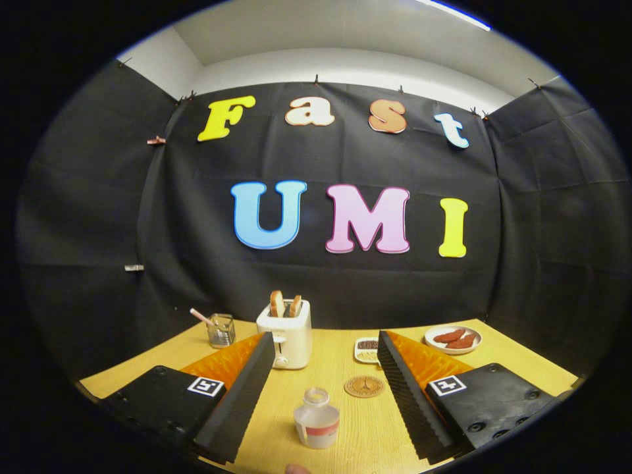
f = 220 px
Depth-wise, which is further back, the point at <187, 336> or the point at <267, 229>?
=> the point at <267, 229>
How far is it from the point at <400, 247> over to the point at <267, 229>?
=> ~0.548 meters
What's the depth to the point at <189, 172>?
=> ~0.848 meters
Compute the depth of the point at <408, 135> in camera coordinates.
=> ~0.881 meters
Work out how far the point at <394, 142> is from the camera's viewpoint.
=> ~0.875 meters
